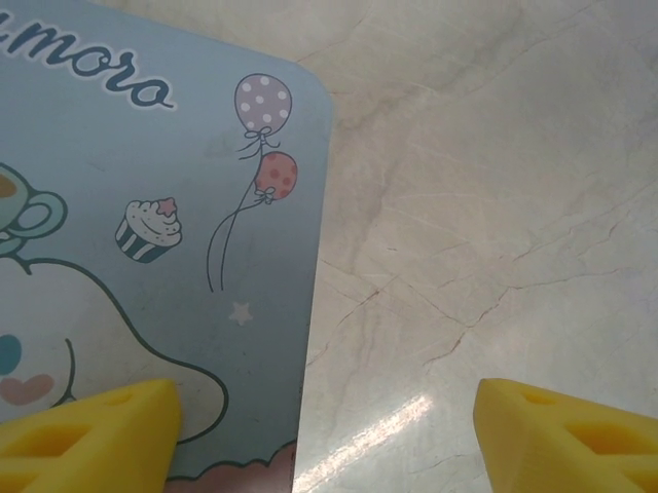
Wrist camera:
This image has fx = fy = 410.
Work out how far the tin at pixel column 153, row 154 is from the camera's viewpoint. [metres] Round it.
Its depth is about 0.10 m.
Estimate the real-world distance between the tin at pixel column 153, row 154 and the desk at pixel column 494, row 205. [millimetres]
My estimate is 189 mm.
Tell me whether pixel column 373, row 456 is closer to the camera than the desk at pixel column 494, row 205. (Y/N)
Y
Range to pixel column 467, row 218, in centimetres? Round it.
Maybe 22 cm.
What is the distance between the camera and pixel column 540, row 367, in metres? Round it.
About 0.23 m from the camera.
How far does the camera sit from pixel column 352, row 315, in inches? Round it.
I'd estimate 8 in.
